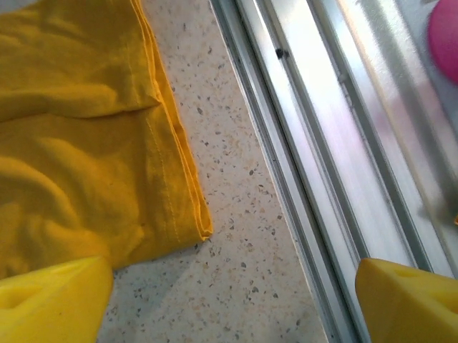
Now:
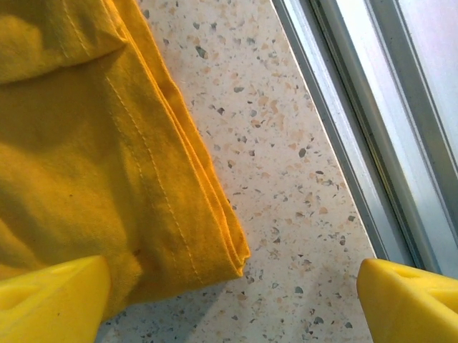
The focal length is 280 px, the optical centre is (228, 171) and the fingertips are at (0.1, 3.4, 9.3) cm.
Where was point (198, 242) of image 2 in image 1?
[180, 215]
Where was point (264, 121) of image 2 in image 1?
[230, 152]
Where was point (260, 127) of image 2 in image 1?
[228, 155]
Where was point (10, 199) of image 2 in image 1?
[74, 181]
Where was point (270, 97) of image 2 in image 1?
[235, 139]
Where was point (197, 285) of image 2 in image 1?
[176, 244]
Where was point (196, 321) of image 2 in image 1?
[173, 281]
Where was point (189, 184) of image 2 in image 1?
[181, 181]
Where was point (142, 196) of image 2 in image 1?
[153, 187]
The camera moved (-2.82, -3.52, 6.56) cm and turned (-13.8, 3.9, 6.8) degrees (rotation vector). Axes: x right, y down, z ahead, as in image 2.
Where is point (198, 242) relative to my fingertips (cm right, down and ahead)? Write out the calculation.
Match in image 1: (180, 215)
Lens distortion: small
Without the rotation = (180, 215) rotated by (13.8, -3.9, -6.8) degrees = (162, 154)
Disparity in y = 154 - 242 = -88 px
Pixels from centre = 154 - 171 = -17 px
Depth = (focal length * move down - pixels from centre * move ahead) / disparity = (280 * (-3.52) - (-17) * 6.56) / (-88) = (-985.6 - (-111.52)) / (-88) = -874.08 / (-88) = 9.9 cm
Right of the camera = (x - centre x) * depth / focal length = (198 - 228) * 9.9 / 280 = -1.1 cm
Down from the camera = (y - centre y) * depth / focal length = (242 - 171) * 9.9 / 280 = 2.5 cm
From the fingertips = (right, down, depth) - fingertips = (-1.1, 2.5, 9.9) - (0.1, 3.4, 9.3) = (-1.2, -0.9, 0.6) cm
Between the fingers? maybe
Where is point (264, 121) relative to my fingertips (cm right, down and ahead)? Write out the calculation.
Match in image 1: (230, 152)
Lens distortion: small
Without the rotation = (230, 152) rotated by (13.8, -3.9, -6.8) degrees = (204, 83)
Disparity in x = 204 - 264 = -60 px
Pixels from centre = 204 - 228 = -24 px
Depth = (focal length * move right - pixels from centre * move ahead) / disparity = (280 * (-2.82) - (-24) * 6.56) / (-60) = (-789.6 - (-157.44)) / (-60) = -632.16 / (-60) = 10.5 cm
Right of the camera = (x - centre x) * depth / focal length = (264 - 228) * 10.5 / 280 = 1.4 cm
Down from the camera = (y - centre y) * depth / focal length = (121 - 171) * 10.5 / 280 = -1.9 cm
From the fingertips = (right, down, depth) - fingertips = (1.4, -1.9, 10.5) - (0.1, 3.4, 9.3) = (1.3, -5.3, 1.2) cm
Between the fingers? no
